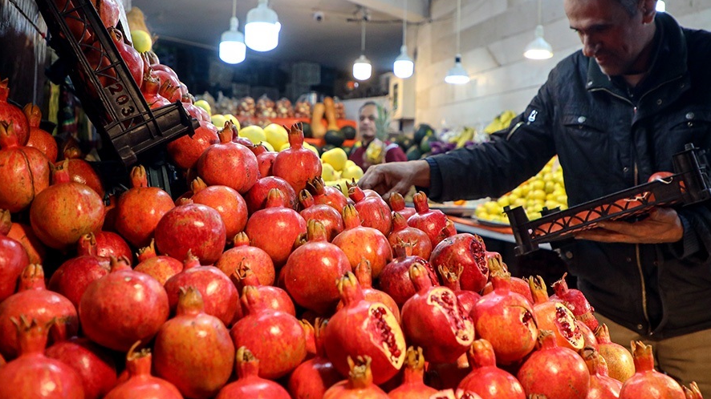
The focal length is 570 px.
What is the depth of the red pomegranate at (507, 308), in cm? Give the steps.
Edges: (490, 263), (508, 365)
Actual size ≈ 16.5 cm
Size in pixels = √((508 − 490)² + (365 − 263)²) = 104 px
Distance from the camera = focal length × actual size ÷ size in pixels = 570 × 16.5 ÷ 104 = 90.4 cm
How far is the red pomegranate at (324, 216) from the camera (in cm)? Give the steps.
Edges: (299, 195), (343, 229)
Actual size ≈ 11.7 cm
Size in pixels = √((343 − 299)² + (229 − 195)²) = 56 px
Distance from the camera = focal length × actual size ÷ size in pixels = 570 × 11.7 ÷ 56 = 119.1 cm
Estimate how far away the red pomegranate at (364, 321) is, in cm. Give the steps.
Edges: (346, 272), (346, 376)
Actual size ≈ 14.8 cm
Size in pixels = 376 − 272 = 104 px
Distance from the camera = focal length × actual size ÷ size in pixels = 570 × 14.8 ÷ 104 = 81.1 cm
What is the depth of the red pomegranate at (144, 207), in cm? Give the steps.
Edges: (158, 187), (123, 236)
Actual size ≈ 11.7 cm
Size in pixels = √((158 − 123)² + (236 − 187)²) = 60 px
Distance from the camera = focal length × actual size ÷ size in pixels = 570 × 11.7 ÷ 60 = 111.2 cm
